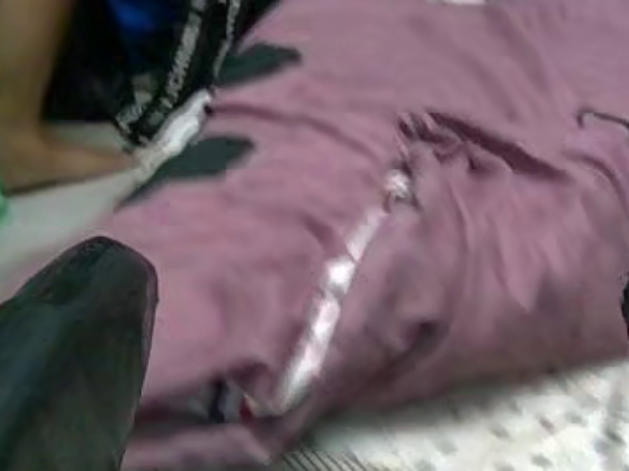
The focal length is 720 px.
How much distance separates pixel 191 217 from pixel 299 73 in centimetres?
21.2

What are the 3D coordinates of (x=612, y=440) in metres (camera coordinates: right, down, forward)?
(0.140, 0.096, 0.331)

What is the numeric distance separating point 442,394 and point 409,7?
0.487 meters

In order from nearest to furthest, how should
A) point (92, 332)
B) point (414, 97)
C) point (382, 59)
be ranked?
1. point (92, 332)
2. point (414, 97)
3. point (382, 59)

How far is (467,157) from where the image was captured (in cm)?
41.8

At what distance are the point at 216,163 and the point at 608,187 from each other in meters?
0.239

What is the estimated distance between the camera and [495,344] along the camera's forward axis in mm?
319

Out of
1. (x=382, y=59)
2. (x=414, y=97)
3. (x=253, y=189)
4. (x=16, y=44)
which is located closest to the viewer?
(x=253, y=189)

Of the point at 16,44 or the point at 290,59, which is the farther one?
the point at 16,44

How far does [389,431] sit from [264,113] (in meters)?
0.276

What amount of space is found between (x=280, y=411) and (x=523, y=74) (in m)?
0.397

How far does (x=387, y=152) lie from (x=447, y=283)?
7.21 inches

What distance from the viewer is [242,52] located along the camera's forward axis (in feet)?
2.129

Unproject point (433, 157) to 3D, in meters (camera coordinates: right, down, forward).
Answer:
(0.069, -0.045, 0.414)

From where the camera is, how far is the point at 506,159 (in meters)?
0.401

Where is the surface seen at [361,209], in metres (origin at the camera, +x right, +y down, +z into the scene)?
(0.028, -0.016, 0.423)

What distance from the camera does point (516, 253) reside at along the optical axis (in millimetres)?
333

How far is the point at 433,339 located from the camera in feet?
1.011

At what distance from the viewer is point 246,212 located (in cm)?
41.3

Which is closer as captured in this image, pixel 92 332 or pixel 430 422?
pixel 92 332

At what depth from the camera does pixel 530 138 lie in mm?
401

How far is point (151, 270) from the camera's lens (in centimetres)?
10.2

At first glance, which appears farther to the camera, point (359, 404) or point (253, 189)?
point (253, 189)
